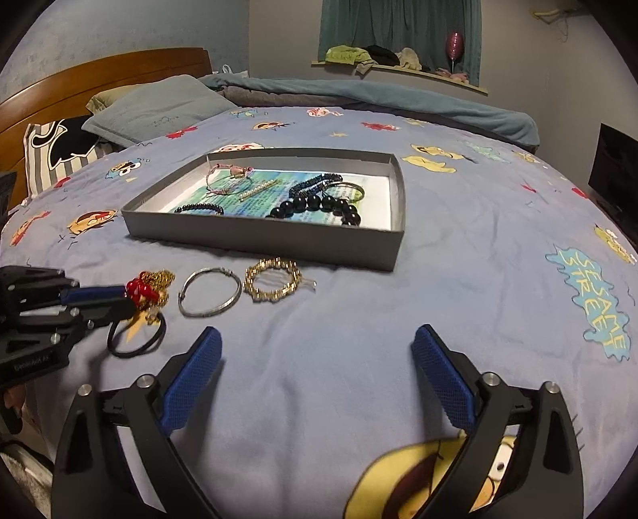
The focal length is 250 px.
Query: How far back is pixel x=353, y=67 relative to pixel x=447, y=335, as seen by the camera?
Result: It's 157.6cm deeper.
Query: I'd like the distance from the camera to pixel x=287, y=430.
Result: It's 9.1cm away.
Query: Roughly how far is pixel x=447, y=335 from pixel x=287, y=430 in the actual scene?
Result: They're about 10.1cm apart.
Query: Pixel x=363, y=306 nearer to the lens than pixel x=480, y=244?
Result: yes
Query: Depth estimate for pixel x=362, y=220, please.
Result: I'd estimate 23.0cm.
